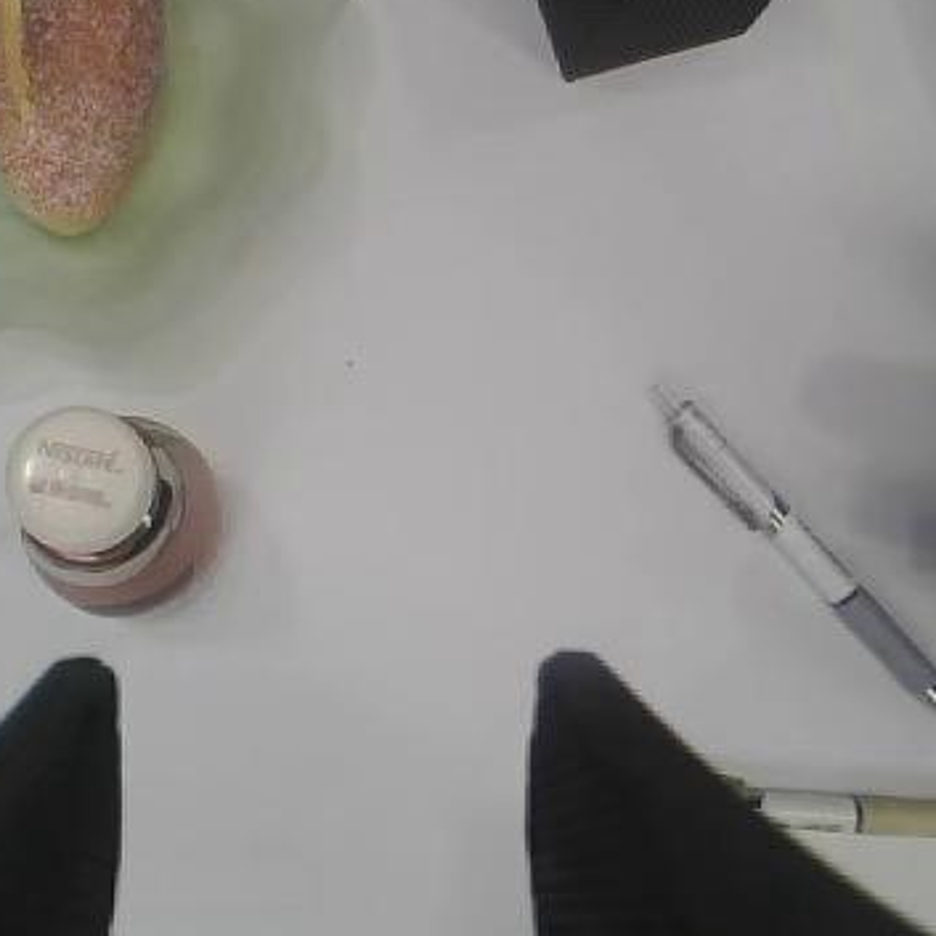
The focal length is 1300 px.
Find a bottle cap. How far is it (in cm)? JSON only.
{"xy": [80, 473], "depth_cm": 28.7}
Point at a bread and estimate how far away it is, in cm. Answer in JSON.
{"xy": [70, 25], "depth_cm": 41.1}
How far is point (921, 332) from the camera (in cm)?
47.1
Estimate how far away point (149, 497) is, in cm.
29.7
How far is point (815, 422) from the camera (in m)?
0.464
